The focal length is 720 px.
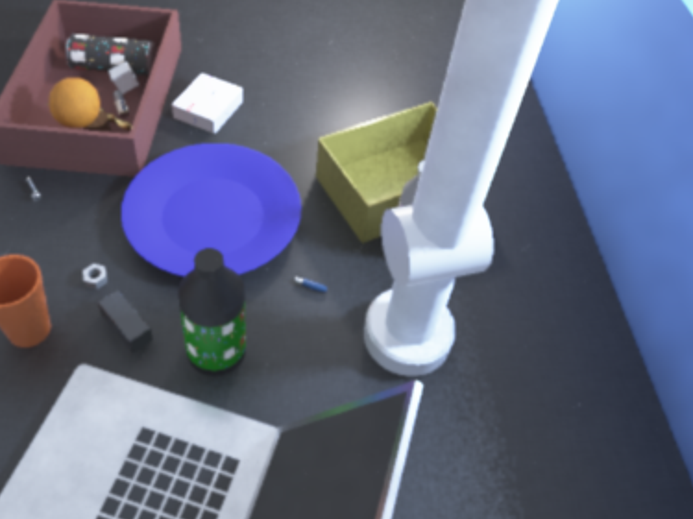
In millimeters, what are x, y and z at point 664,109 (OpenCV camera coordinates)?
(373, -177, 857)

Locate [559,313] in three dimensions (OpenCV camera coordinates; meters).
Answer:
(0.265, 0.066, 0.929)

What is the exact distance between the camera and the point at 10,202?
3.125 feet

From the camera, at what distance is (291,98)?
3.704 feet

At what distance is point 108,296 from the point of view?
0.85 m

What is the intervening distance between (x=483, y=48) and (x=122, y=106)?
70.5 centimetres

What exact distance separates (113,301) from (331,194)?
12.98 inches

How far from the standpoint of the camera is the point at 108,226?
0.94 m

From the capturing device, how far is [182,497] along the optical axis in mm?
735

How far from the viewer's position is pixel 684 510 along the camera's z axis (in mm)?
793

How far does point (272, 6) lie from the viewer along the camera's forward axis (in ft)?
4.19

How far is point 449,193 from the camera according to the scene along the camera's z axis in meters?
0.63

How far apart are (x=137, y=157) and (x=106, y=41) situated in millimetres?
247

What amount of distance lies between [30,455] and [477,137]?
54.8cm

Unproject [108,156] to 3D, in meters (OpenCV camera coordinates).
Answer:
(-0.327, -0.142, 0.969)

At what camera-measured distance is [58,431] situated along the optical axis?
76.2 centimetres
